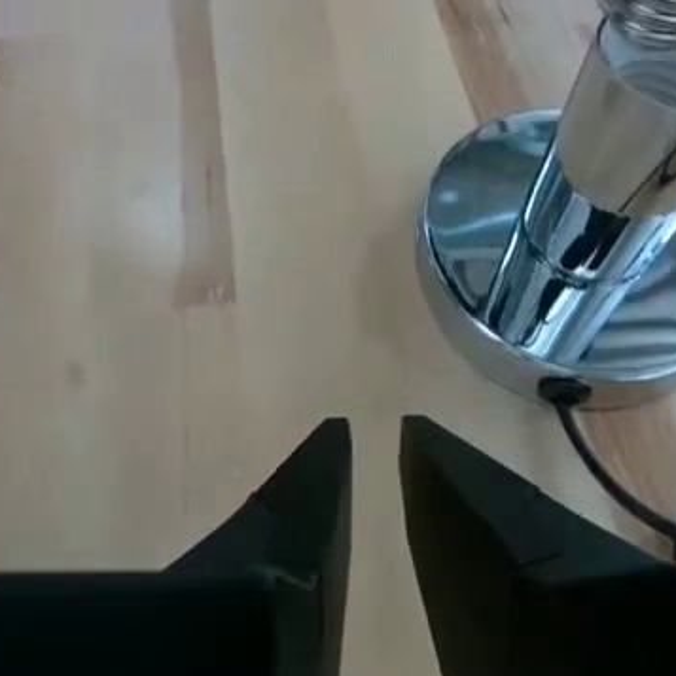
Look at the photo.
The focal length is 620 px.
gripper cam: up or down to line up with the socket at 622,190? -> up
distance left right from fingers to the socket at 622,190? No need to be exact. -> right 5 centimetres
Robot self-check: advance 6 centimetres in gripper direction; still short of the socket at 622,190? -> no
